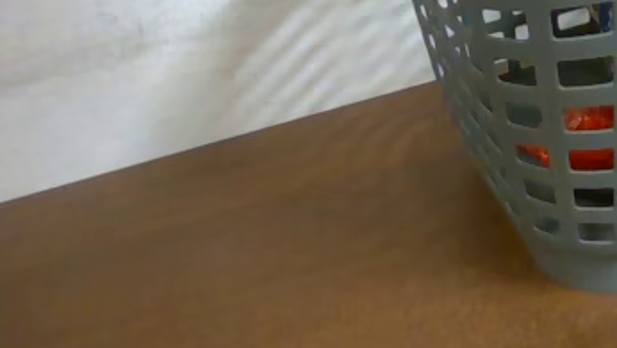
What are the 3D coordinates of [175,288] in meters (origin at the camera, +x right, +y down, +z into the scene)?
(-0.097, 0.084, 0.432)

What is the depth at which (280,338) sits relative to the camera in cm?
35.7

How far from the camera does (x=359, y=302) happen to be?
0.363m

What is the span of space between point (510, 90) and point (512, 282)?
0.445ft

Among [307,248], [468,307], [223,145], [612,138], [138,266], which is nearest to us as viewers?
[612,138]

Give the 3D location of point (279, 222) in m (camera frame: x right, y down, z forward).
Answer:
(-0.023, 0.038, 0.466)

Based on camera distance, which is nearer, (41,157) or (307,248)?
(307,248)

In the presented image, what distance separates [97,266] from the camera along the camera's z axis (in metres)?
0.488

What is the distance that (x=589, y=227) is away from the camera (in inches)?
11.45

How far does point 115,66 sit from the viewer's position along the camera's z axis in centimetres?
58.7

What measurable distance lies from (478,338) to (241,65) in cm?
37.9

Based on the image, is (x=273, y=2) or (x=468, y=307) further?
(x=273, y=2)

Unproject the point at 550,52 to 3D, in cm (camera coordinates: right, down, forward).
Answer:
(9.8, -4.9, 22.8)

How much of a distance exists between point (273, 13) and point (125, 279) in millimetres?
284

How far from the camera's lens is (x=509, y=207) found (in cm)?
34.3

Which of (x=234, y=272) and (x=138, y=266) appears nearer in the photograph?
(x=234, y=272)

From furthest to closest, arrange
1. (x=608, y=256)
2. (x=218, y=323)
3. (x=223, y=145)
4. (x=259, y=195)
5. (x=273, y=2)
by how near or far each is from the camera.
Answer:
1. (x=223, y=145)
2. (x=273, y=2)
3. (x=259, y=195)
4. (x=218, y=323)
5. (x=608, y=256)

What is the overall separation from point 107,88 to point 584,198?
0.473m

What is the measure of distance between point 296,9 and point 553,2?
382 millimetres

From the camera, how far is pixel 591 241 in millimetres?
288

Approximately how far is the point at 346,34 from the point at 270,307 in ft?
1.012

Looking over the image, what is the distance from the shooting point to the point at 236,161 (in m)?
0.579

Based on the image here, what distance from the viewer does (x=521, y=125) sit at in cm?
26.6
